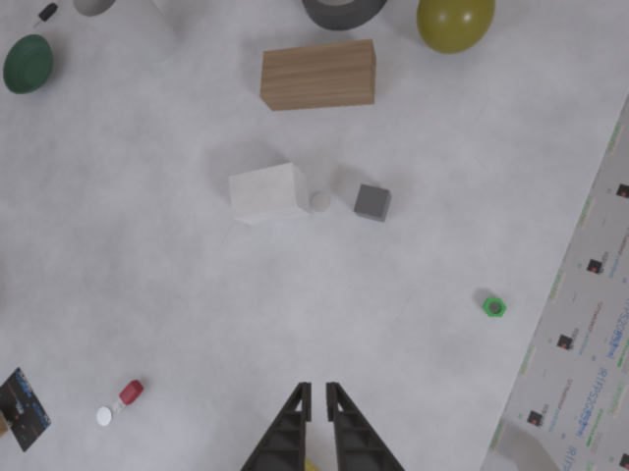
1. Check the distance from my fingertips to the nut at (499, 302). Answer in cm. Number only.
24.2
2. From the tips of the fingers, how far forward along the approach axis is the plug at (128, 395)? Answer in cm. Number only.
26.3
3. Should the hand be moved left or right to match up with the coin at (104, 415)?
left
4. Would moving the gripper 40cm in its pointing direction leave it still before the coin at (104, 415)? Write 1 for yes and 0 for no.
0
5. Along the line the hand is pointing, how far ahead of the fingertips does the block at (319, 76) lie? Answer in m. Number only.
0.245
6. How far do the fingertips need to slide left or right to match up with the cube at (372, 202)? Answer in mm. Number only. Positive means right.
+54
